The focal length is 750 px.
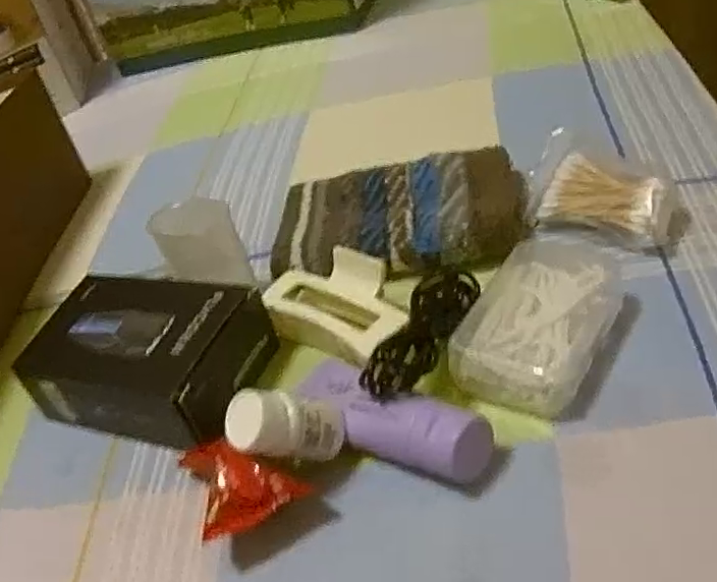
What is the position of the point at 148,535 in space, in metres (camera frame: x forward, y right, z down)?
(0.334, -0.099, 0.112)

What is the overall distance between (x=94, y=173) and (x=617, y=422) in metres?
0.497

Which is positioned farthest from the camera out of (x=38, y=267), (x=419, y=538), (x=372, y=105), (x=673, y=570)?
(x=372, y=105)

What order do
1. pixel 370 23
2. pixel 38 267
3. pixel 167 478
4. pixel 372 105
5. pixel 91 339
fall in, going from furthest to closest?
pixel 370 23 → pixel 372 105 → pixel 38 267 → pixel 91 339 → pixel 167 478

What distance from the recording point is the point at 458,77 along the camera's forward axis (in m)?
0.591

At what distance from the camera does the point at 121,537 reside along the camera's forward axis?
33.7 cm

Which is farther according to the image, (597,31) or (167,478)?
(597,31)

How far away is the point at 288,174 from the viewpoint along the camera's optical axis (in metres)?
0.542

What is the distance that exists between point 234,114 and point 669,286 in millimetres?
407

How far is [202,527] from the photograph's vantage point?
33.1cm

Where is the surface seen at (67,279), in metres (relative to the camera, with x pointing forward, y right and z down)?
(0.525, -0.209, -0.013)

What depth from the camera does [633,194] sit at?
395 mm

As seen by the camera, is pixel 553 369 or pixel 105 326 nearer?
pixel 553 369

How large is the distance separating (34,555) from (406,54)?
0.499 m

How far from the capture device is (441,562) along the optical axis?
0.943 ft

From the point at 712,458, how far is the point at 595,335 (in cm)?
7.8

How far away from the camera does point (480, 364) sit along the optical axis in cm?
33.4

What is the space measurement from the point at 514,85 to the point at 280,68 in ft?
0.776

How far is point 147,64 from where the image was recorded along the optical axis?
0.781 meters

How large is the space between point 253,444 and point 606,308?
0.173 m

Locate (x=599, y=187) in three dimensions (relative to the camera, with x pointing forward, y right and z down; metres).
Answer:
(0.413, 0.134, -0.061)

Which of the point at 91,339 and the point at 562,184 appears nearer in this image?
the point at 91,339

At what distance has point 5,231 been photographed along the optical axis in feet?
1.656
